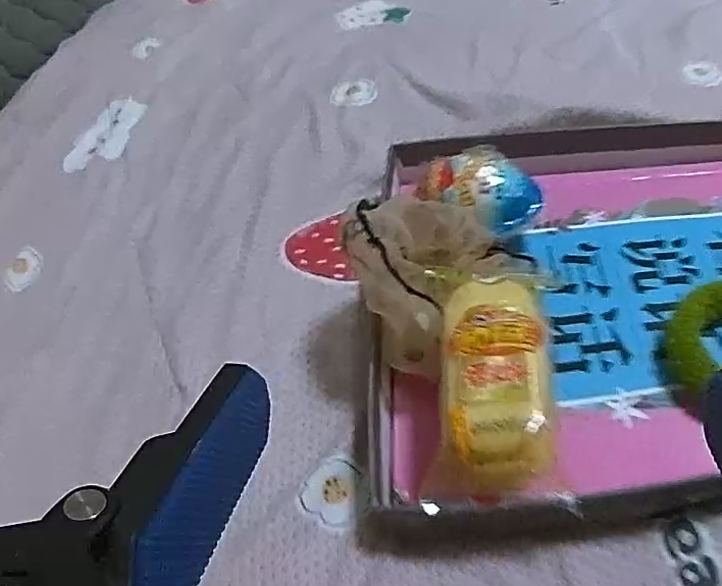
**I'd like the distance from the camera to the point at (676, 120). Give it in cm.**
Depth: 36.4 centimeters.

**Please tell me the depth of the point at (220, 257) as seen from the camera. Give it in cm.**
Estimated at 36.5 centimeters.

**Length of the straight line joining the point at (155, 479) and the point at (51, 337) in cm?**
approx 29.1 centimeters

**I'd like to know the distance between the point at (676, 120) and the point at (673, 178). Give it in cm.**
I get 4.9 centimeters.

**Which one is more in the foreground, the point at (155, 479) or the point at (368, 381)?**
The point at (155, 479) is the nearer one.

**Where along the depth axis is the point at (70, 240), counting from the camera in cm?**
About 39.6 centimeters from the camera.

